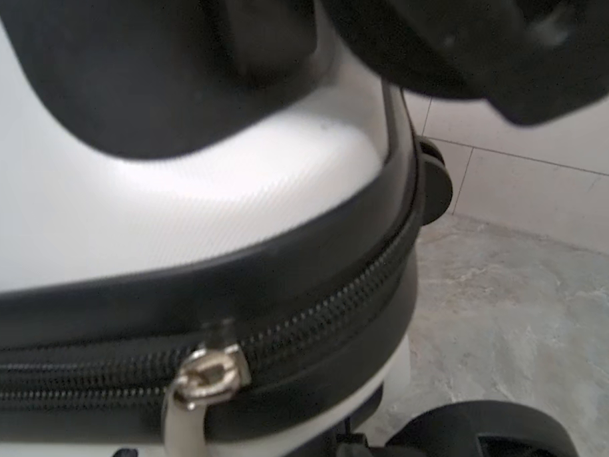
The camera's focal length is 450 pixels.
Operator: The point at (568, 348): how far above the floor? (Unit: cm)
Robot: 0.0 cm
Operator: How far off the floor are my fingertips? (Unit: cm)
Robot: 17.5 cm
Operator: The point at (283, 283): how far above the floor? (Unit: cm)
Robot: 20.7 cm
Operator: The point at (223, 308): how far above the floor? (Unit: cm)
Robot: 20.2 cm
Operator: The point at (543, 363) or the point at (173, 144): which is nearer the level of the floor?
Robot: the point at (543, 363)
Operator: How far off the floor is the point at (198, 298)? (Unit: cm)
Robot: 20.5 cm
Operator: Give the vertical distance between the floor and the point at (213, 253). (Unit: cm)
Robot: 21.4 cm
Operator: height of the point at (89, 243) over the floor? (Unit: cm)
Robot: 21.3 cm
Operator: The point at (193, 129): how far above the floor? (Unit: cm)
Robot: 23.6 cm
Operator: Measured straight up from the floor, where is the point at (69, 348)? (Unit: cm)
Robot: 18.8 cm
